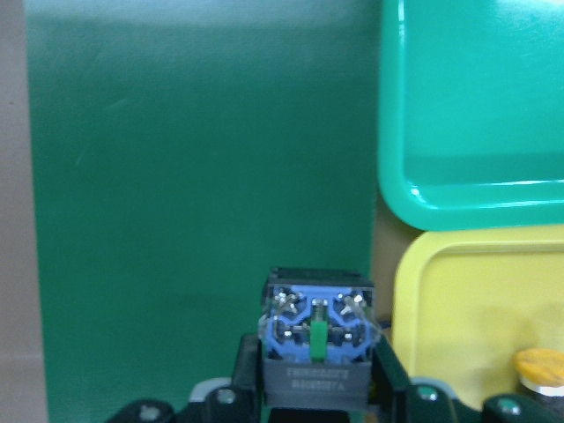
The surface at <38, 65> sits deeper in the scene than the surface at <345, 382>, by 0.033 m.
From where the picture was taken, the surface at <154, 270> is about 0.181 m away.
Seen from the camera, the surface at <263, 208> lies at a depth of 0.183 m.
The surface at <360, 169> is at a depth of 0.184 m.
